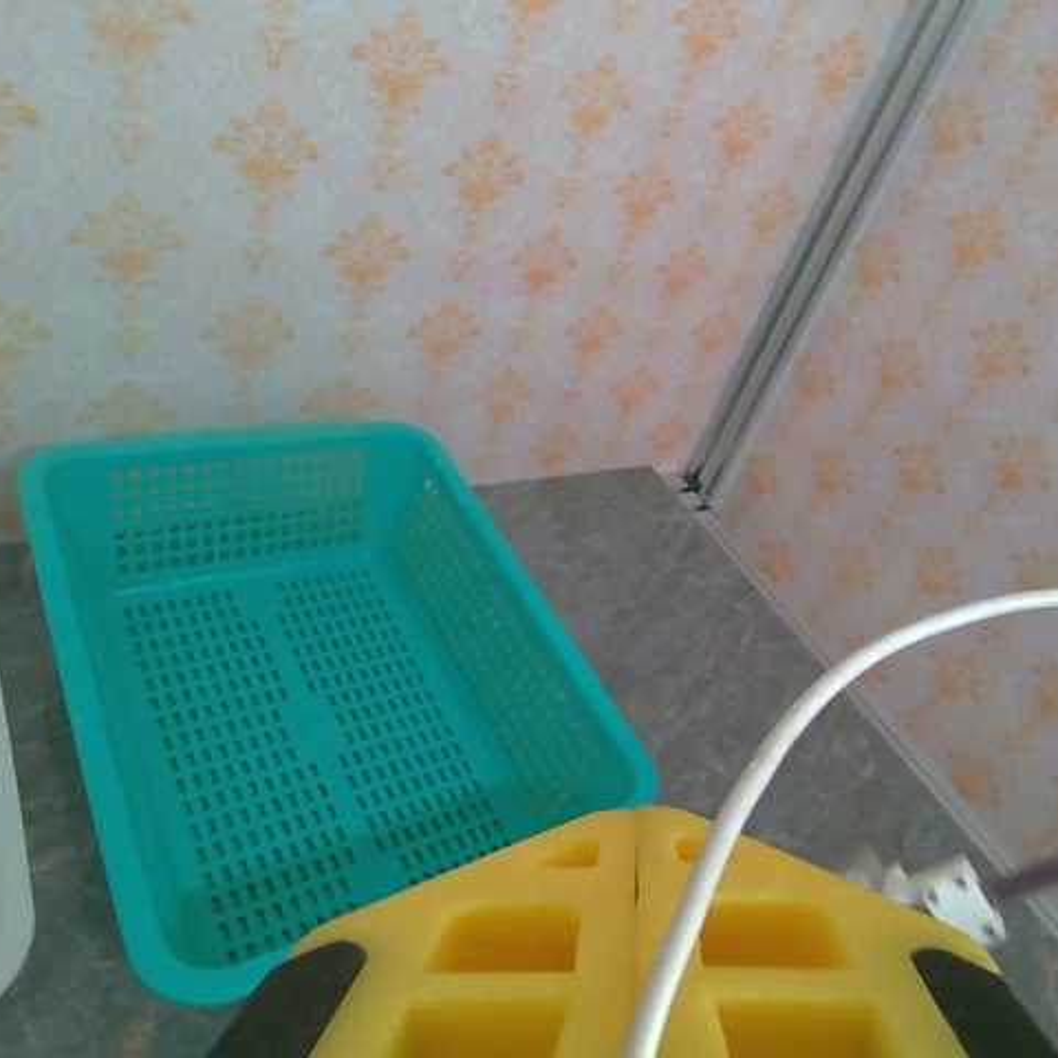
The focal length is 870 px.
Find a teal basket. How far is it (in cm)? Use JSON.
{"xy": [333, 699], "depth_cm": 56.6}
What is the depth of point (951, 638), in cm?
76.6
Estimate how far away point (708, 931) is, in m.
0.072
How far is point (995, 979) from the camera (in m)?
0.060
